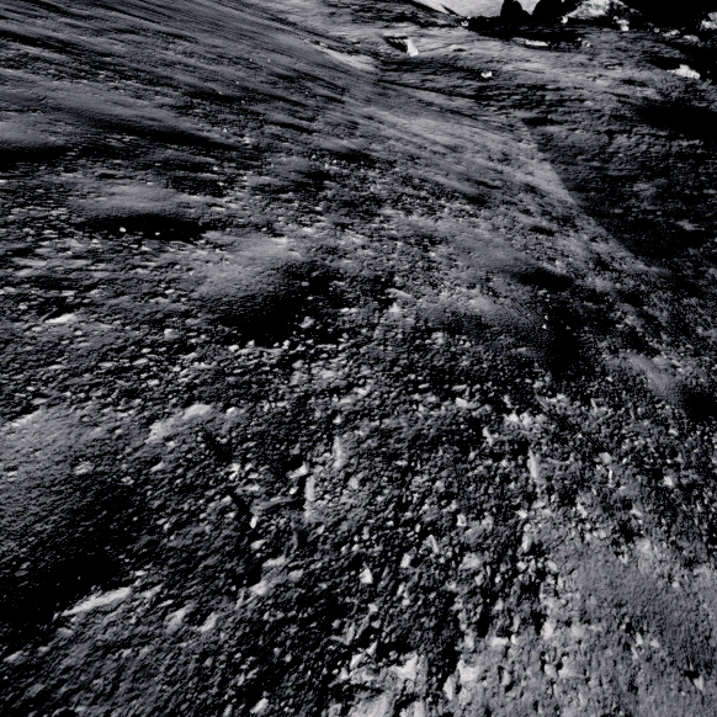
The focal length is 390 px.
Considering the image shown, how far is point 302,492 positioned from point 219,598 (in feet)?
1.33

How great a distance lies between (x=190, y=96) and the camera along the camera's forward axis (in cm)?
531

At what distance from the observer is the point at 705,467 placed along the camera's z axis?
227cm

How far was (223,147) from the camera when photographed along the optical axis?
4.12 m

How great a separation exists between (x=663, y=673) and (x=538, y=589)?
1.44 feet

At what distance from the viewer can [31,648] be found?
34.4 inches

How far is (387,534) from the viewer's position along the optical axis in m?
1.33

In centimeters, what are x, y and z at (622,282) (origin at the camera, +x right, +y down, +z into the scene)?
(380, -108, 559)

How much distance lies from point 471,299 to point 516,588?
233 centimetres

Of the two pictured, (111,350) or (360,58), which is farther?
(360,58)

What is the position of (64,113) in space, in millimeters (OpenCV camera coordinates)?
(-2498, -2076, 3514)

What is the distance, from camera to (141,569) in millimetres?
1050

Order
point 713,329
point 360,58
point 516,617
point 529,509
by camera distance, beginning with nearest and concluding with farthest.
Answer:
point 516,617 < point 529,509 < point 713,329 < point 360,58

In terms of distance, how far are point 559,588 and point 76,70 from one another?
21.2 feet

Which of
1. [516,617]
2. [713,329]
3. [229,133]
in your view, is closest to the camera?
[516,617]

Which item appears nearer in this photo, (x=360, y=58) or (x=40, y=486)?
(x=40, y=486)

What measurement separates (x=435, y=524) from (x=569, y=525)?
63 cm

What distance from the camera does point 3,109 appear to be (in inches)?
126

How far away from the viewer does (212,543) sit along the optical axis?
115cm

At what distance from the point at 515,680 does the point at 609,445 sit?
1.50 metres

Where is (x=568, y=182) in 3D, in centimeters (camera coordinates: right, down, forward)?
(616, -512, 1155)

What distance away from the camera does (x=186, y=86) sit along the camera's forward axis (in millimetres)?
5668

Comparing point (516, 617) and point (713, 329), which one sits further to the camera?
point (713, 329)
